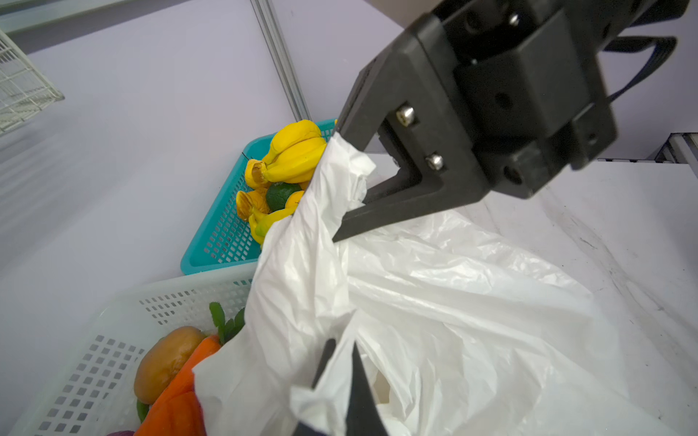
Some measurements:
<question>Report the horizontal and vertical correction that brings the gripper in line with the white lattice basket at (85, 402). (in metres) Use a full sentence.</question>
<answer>Getting the TCP in line with the white lattice basket at (85, 402) takes 0.302 m left and 0.228 m down.</answer>
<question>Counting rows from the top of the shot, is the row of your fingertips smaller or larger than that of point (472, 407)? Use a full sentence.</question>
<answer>The row number is smaller for the fingertips.</answer>
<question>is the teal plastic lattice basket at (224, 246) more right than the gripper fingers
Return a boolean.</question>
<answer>False</answer>
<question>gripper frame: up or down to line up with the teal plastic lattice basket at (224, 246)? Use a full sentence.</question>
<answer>In the gripper's frame, pointing straight at the teal plastic lattice basket at (224, 246) requires the gripper to move down.</answer>
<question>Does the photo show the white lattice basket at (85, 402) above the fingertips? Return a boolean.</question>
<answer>False.</answer>
